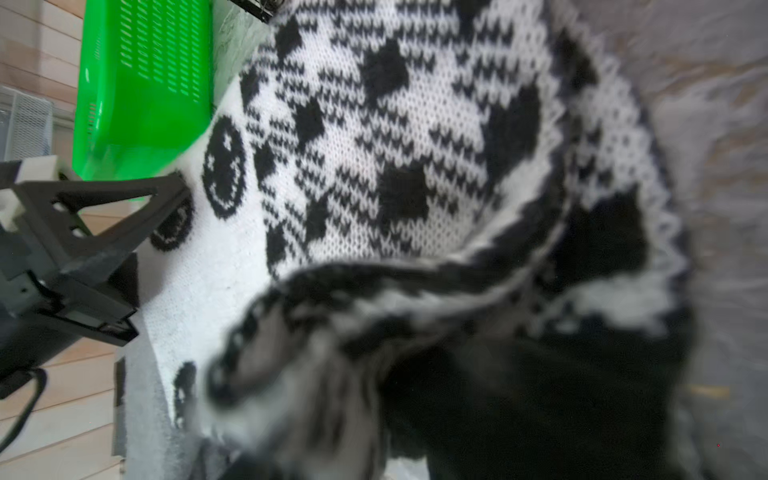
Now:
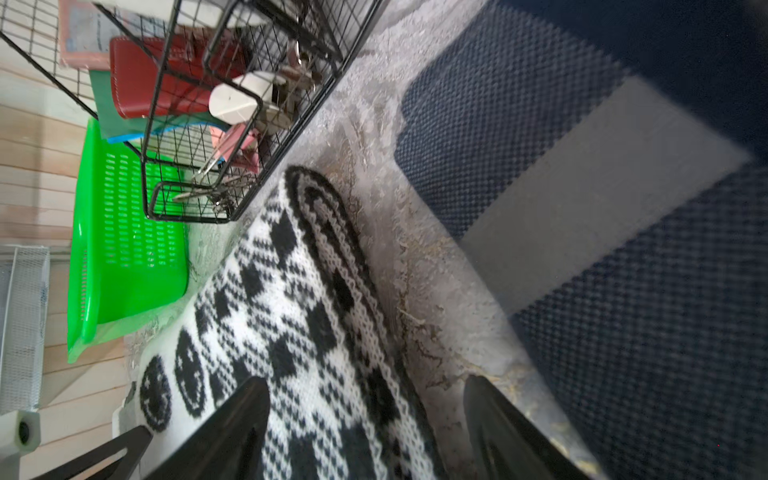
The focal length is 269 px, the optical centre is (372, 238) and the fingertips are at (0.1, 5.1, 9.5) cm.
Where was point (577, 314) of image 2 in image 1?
out of view
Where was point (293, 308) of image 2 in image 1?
out of view
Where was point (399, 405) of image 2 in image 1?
[602, 63]
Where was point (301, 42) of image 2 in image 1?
out of view
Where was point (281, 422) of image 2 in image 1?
[369, 156]
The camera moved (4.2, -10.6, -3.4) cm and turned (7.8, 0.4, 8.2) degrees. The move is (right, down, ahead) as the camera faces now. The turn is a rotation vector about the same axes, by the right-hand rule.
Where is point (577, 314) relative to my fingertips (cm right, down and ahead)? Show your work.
In image 1: out of view, so can't triangulate
Depth by eye: about 7.9 cm
Right of the camera: about 6.1 cm
Down from the camera: about 2.1 cm
Offset = (right, down, depth) - fingertips = (6.1, 2.1, 7.9) - (0.1, 5.1, 9.5) = (6.0, -3.0, -1.6) cm
Is that point where the fingertips would close? no
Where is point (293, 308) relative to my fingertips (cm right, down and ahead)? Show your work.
In image 1: out of view, so can't triangulate
Depth by eye: about 13.2 cm
Right of the camera: about -3.9 cm
Down from the camera: about 3.2 cm
Offset = (right, down, depth) - fingertips = (-3.9, 3.2, 13.2) - (0.1, 5.1, 9.5) = (-4.0, -1.9, 3.7) cm
Is that point where the fingertips would close? no
